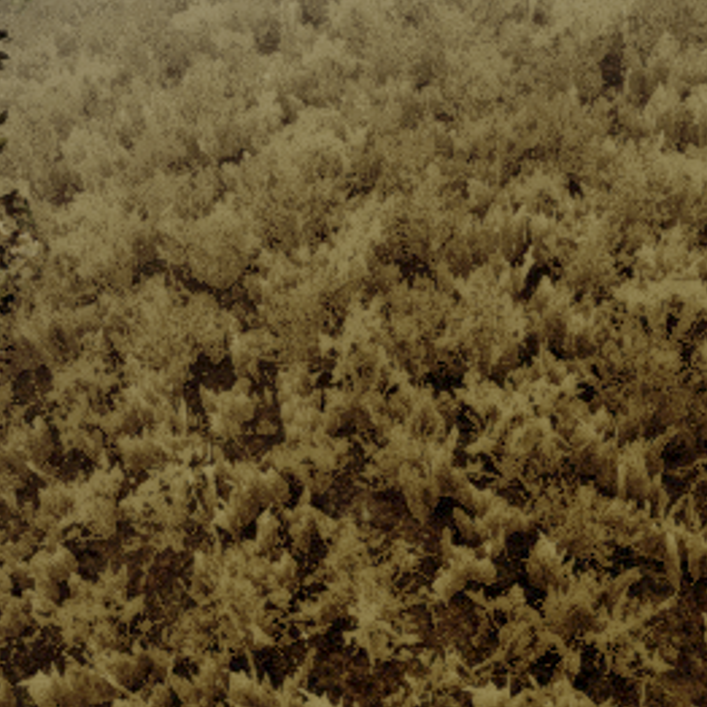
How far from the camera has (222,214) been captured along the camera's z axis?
5.58 metres

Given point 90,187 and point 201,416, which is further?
point 90,187

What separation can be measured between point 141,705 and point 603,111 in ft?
16.7

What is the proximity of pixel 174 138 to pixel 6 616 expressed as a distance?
4.06 metres

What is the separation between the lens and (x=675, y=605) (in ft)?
13.3

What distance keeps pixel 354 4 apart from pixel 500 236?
3474mm

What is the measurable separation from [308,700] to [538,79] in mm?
5662

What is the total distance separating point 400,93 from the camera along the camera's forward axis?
23.7 feet

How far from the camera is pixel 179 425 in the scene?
4933 millimetres

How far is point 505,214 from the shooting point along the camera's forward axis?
18.4 ft

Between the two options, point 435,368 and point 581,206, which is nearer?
point 435,368

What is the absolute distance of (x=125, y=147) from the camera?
759 centimetres

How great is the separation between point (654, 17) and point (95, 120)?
4.70 m

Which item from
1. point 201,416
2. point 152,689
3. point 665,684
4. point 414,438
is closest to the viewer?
point 152,689

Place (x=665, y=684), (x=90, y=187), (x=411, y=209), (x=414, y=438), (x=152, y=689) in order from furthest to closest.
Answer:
(x=90, y=187)
(x=411, y=209)
(x=414, y=438)
(x=665, y=684)
(x=152, y=689)

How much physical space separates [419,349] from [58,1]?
263 inches

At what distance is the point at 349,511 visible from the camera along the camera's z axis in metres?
4.55

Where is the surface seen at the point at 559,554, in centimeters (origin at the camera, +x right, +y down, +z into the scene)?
(92, 95, 424)

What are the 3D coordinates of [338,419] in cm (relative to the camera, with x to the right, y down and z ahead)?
(-12, 37, 479)

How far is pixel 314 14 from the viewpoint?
9009 mm

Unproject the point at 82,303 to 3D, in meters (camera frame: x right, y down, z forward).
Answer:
(-1.94, -0.35, 5.86)

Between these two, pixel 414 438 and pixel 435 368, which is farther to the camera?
pixel 435 368

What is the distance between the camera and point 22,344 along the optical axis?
5411 mm
